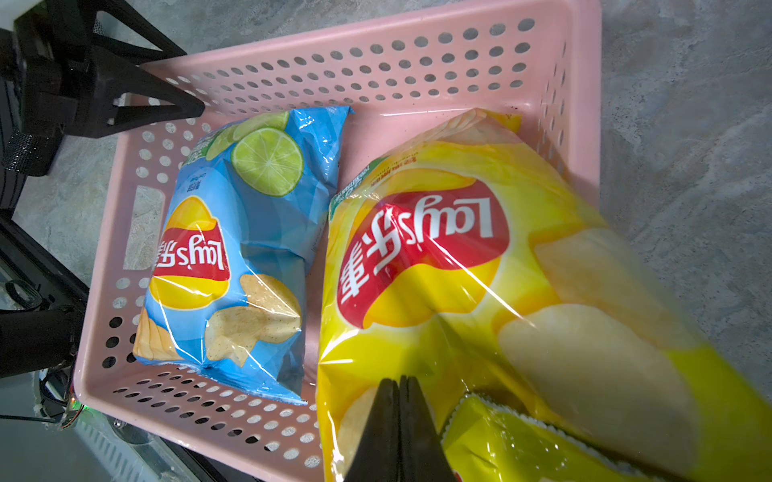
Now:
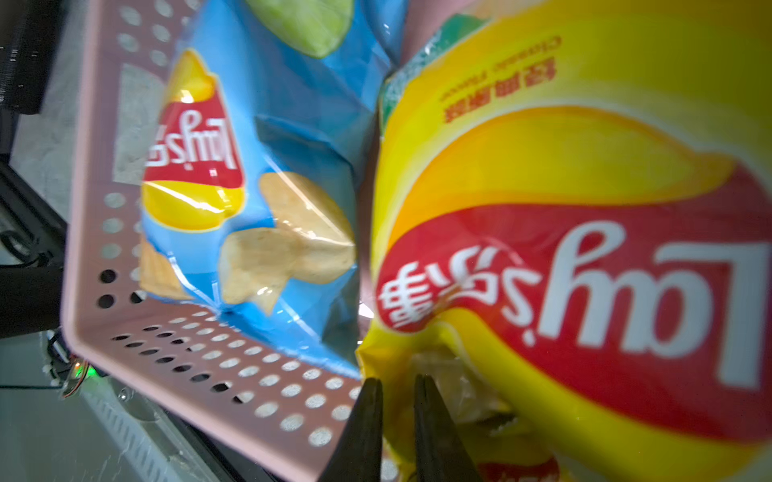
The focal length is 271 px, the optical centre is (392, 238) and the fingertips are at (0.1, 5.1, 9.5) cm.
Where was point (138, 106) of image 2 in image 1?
[143, 202]
